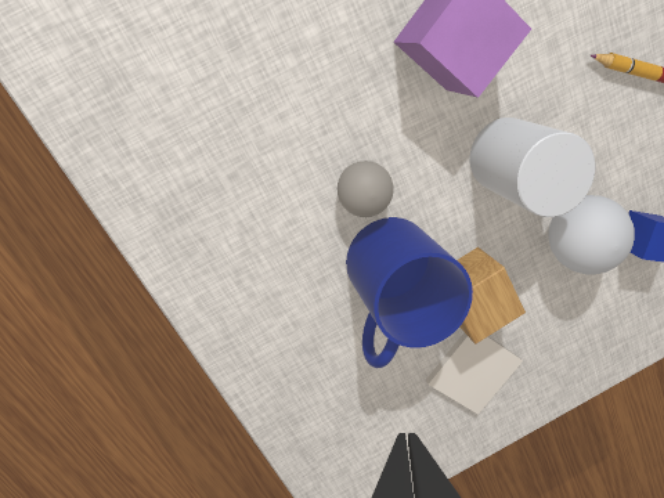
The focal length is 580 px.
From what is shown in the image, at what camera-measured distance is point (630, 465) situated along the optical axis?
192.4cm

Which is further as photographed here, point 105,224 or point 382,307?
point 382,307

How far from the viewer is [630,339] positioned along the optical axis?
0.576 meters

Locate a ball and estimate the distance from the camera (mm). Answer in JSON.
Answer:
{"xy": [365, 188], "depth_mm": 419}

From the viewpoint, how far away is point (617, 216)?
0.454 m

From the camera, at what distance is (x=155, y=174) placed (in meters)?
0.426

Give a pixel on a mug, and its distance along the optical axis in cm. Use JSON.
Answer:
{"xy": [410, 292], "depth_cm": 49.5}

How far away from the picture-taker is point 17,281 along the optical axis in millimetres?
1300

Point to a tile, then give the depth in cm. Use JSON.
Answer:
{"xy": [473, 371], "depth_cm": 53.8}

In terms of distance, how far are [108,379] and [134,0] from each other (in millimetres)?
1217

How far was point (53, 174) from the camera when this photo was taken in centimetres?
124.1

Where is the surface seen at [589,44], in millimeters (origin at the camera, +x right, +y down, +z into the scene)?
(207, -164, 461)

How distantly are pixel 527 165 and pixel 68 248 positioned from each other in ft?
3.781

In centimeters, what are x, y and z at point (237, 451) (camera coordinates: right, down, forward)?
(-25.5, 54.6, 157.4)

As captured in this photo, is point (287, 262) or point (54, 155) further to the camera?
point (287, 262)

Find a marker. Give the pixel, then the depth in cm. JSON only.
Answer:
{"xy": [650, 71], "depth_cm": 46.7}

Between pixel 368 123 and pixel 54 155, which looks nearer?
pixel 54 155

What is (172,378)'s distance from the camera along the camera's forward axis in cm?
145.9

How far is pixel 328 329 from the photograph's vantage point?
499 millimetres

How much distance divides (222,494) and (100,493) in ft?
1.027

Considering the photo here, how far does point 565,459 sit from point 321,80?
1.800m

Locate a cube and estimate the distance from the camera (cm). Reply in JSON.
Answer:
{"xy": [462, 42], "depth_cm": 38.2}

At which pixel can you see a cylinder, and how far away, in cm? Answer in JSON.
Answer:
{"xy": [533, 165], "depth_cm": 39.8}
